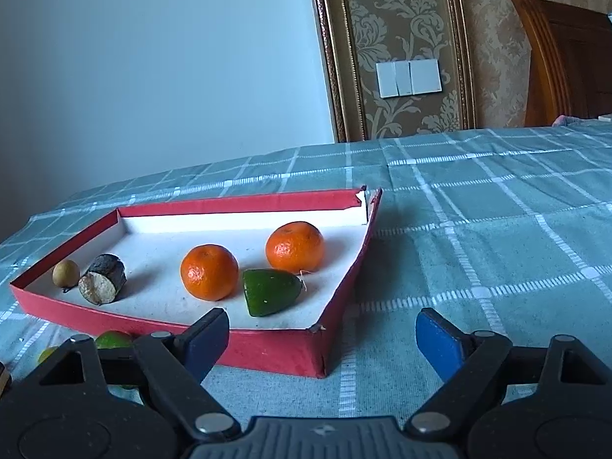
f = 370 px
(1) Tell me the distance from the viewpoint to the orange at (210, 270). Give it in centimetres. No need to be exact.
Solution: 25 cm
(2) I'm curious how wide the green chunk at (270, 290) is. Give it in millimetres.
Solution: 39 mm
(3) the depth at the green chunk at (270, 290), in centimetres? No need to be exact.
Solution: 24 cm
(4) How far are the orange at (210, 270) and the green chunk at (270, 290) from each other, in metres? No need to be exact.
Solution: 0.05 m
